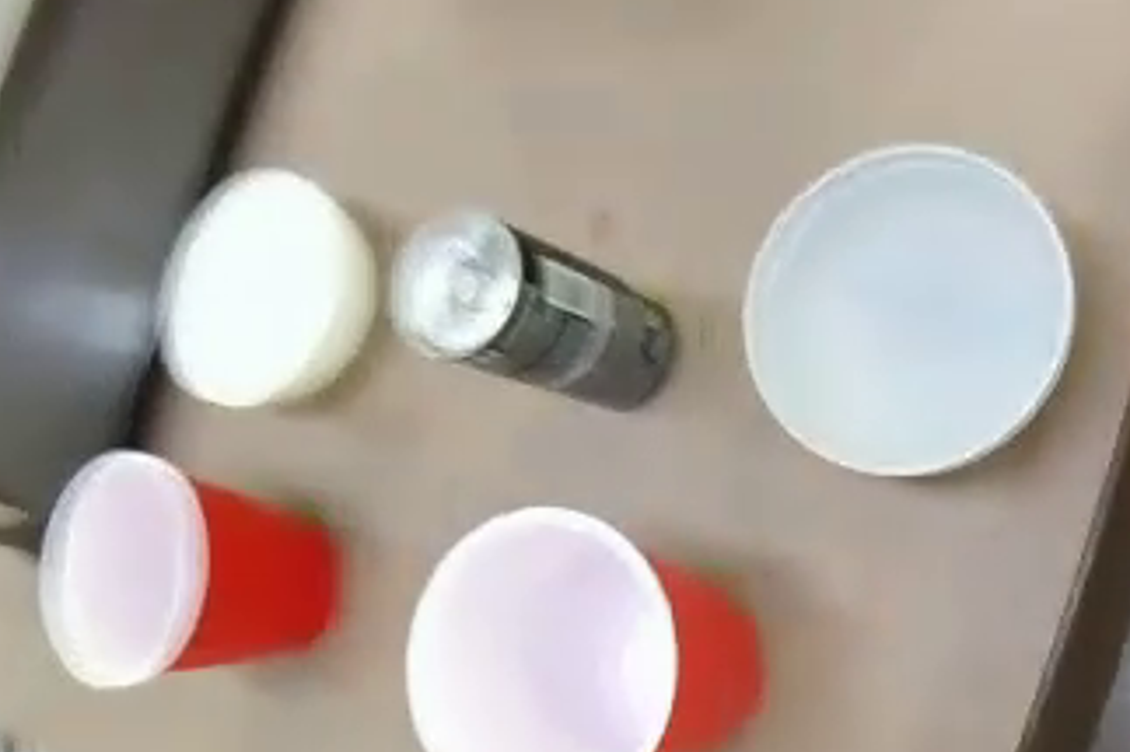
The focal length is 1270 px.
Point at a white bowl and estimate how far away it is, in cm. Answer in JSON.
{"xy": [907, 320], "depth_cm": 45.0}
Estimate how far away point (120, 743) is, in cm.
65.1
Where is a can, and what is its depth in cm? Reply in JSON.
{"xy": [488, 295], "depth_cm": 40.9}
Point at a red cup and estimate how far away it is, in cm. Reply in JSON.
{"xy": [169, 568], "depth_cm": 50.9}
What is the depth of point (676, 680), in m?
0.376
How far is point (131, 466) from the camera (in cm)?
50.9
